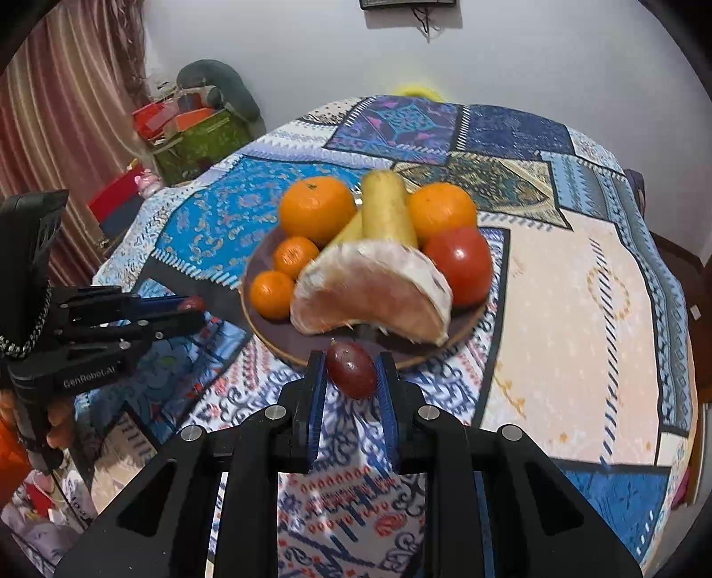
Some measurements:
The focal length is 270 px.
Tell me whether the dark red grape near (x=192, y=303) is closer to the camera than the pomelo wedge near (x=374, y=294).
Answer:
No
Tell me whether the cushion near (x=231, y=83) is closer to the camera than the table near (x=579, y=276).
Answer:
No
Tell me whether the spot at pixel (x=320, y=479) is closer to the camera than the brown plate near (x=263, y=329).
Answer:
Yes
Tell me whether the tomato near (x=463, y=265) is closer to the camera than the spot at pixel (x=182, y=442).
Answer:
No
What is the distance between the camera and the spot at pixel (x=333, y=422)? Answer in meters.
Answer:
0.148 meters
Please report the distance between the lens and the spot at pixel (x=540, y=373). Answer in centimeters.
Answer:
14.4 centimeters
